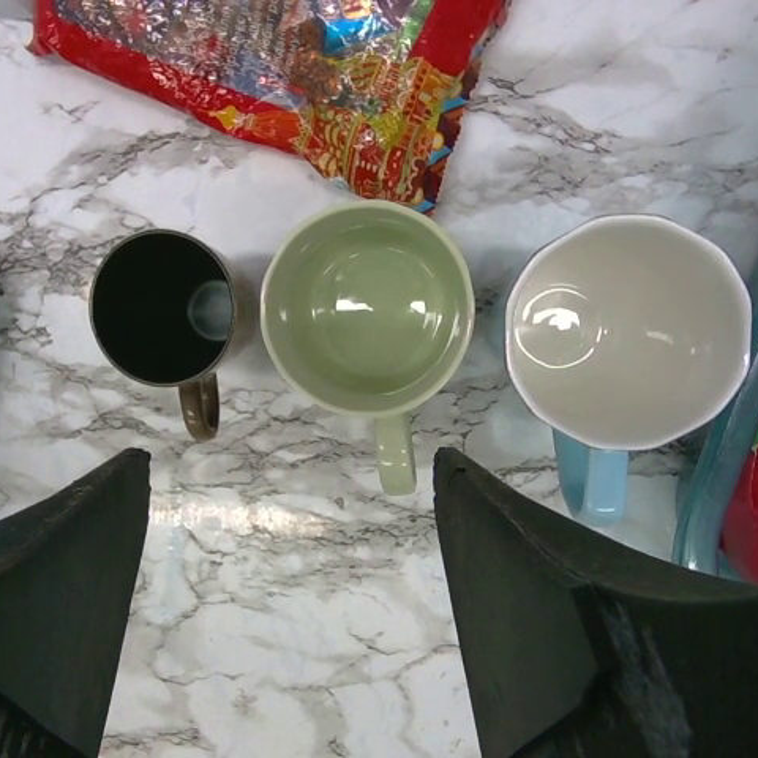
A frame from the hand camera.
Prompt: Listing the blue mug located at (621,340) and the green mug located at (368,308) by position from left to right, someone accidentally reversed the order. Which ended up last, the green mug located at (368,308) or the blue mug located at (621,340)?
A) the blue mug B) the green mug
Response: B

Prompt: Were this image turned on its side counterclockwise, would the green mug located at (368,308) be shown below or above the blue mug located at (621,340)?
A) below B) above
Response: A

